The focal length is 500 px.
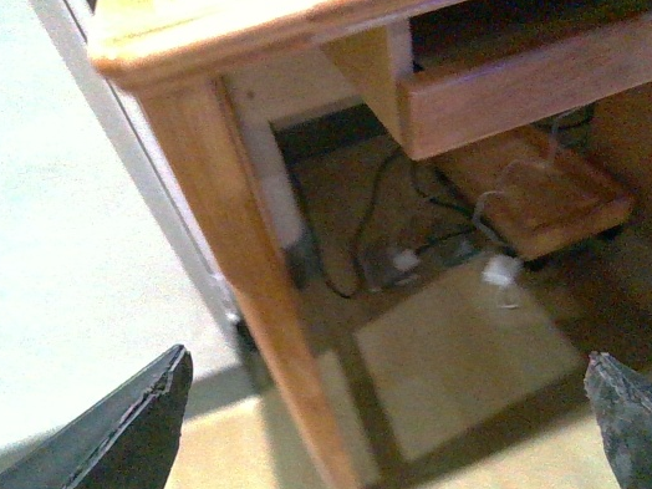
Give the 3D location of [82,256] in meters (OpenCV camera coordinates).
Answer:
(-0.303, 0.016, 0.629)

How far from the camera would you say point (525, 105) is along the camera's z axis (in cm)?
28.2

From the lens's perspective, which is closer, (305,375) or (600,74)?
(600,74)

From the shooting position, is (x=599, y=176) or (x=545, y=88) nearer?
(x=545, y=88)

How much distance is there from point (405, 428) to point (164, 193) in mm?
533

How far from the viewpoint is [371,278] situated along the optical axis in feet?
3.571

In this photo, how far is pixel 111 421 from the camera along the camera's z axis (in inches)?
2.97

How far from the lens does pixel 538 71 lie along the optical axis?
27.2 cm

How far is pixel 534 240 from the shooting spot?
939 millimetres

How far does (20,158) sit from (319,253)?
70.3 cm

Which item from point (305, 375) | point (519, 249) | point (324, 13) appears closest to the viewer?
point (324, 13)

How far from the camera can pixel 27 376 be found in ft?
2.363

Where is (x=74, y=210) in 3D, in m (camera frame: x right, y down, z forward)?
(-0.293, -0.039, 0.588)

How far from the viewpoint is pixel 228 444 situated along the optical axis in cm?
86.8

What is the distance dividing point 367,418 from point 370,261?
384 mm

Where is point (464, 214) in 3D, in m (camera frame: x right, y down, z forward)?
(0.333, -0.071, 1.182)

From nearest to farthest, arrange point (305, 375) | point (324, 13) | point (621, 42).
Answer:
point (324, 13)
point (621, 42)
point (305, 375)

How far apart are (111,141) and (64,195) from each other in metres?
0.087

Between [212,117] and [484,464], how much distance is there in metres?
0.708

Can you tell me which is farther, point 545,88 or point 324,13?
point 545,88

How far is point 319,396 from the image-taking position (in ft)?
1.513

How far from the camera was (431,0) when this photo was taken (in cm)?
22.8

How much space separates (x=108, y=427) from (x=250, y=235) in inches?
9.67
